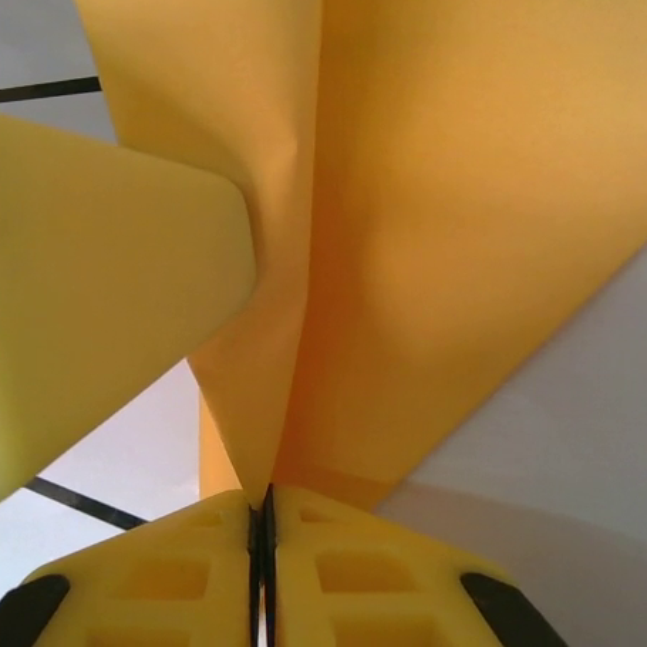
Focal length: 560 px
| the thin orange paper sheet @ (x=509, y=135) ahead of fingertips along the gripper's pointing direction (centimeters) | 2 |
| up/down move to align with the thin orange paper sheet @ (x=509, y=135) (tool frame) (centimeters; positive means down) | -6 |
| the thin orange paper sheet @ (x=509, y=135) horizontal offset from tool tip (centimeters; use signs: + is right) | +4 |
